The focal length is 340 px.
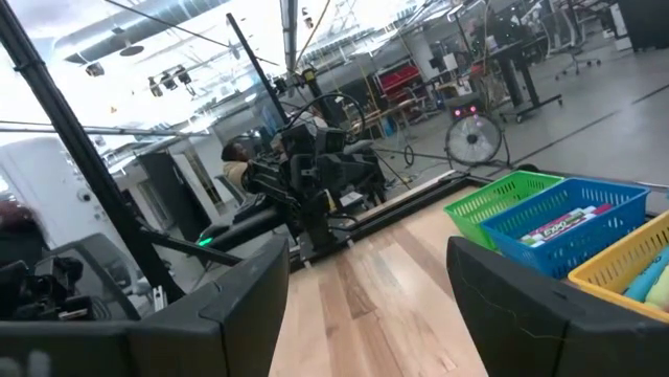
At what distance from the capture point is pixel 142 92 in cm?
392.5

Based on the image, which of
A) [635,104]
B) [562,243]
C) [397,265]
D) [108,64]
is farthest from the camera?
[108,64]

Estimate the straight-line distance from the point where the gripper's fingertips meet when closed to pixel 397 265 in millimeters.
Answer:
501

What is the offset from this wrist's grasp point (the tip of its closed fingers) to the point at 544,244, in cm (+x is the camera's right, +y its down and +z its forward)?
(21.5, 4.0, 25.6)

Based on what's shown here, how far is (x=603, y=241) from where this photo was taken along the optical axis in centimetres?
37.4

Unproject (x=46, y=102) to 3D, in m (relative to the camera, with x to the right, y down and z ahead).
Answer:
(-0.562, -0.172, 0.653)

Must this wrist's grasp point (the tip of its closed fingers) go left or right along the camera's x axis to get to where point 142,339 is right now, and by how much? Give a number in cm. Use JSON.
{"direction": "left", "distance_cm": 3.3}

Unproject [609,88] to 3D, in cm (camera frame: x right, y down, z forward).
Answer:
(326.7, -121.6, 401.1)

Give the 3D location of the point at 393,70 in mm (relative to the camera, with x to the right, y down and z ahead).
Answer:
(700, -1455, 4124)

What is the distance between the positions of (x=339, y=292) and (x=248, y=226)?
705 mm

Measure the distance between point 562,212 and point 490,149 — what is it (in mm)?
3189

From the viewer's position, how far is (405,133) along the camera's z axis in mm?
4236

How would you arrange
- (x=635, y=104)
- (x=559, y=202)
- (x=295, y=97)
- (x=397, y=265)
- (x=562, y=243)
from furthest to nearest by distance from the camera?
1. (x=635, y=104)
2. (x=295, y=97)
3. (x=397, y=265)
4. (x=559, y=202)
5. (x=562, y=243)

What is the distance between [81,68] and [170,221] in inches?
75.03

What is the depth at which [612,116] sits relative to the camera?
3.238 meters

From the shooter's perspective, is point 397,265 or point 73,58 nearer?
point 397,265

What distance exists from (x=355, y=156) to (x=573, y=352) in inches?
22.80

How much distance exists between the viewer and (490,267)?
82 millimetres

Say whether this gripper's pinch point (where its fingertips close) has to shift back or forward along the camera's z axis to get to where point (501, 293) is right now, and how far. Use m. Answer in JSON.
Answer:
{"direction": "back", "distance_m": 0.033}

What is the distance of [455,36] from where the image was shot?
4075 millimetres

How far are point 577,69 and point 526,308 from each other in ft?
17.806

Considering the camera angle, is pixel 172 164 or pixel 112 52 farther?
pixel 172 164

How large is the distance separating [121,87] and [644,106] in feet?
17.719

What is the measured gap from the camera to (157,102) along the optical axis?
397.2cm

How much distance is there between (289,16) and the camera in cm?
360.8

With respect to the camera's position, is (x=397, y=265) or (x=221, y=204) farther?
(x=221, y=204)

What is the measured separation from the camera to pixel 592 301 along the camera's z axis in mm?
64
